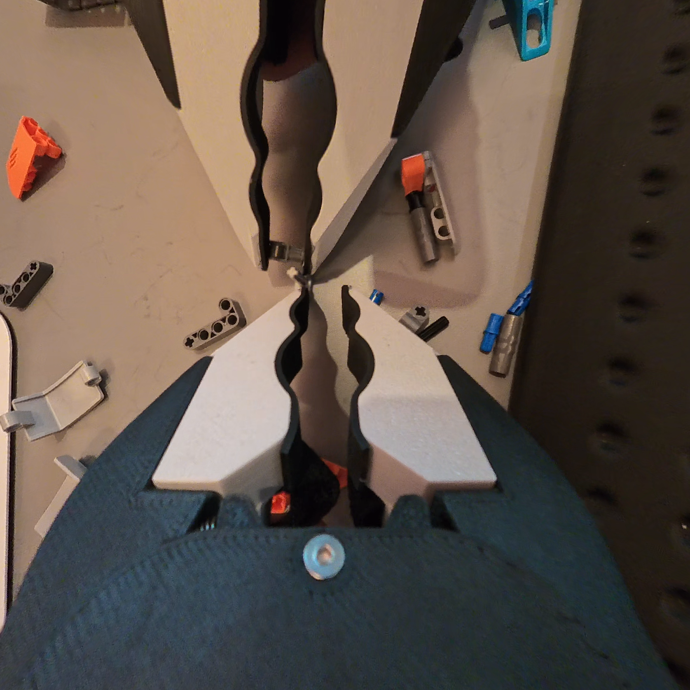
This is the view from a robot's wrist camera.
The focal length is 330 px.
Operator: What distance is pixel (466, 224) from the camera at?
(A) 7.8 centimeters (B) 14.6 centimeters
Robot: (B)
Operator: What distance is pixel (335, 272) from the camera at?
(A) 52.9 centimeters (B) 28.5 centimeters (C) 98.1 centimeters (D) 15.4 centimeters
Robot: (D)
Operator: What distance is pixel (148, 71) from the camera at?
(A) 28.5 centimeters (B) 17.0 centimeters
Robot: (B)
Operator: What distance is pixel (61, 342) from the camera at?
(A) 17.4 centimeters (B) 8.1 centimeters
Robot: (A)
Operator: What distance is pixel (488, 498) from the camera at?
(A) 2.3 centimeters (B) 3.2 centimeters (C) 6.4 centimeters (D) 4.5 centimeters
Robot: (C)
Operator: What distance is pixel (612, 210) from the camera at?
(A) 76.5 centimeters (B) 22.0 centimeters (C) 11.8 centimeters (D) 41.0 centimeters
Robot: (C)
